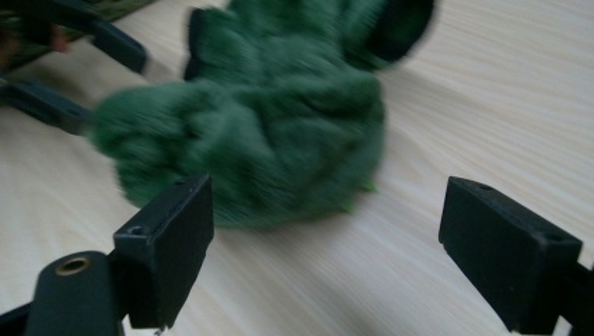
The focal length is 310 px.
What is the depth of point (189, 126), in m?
0.141
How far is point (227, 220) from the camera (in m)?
0.150
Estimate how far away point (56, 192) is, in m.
0.203
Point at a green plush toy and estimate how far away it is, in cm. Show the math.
Location: (269, 122)
Edge pixels: (97, 114), (383, 114)
Size in the image = 383 − 97 = 286 px
Real size ≈ 14.2 cm
Distance from the camera = focal length × real size ÷ size in the image = 310 × 14.2 ÷ 286 = 15.4 cm
